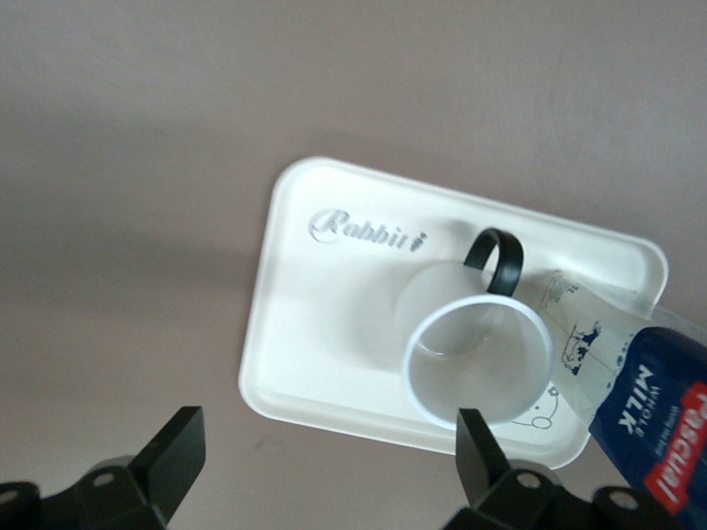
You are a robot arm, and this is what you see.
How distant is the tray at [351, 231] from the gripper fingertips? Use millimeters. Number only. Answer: 179
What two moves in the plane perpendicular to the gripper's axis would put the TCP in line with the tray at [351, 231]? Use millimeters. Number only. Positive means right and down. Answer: [6, -77]
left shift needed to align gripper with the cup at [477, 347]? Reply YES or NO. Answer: NO
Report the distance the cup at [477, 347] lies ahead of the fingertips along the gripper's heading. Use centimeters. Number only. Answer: 18.2
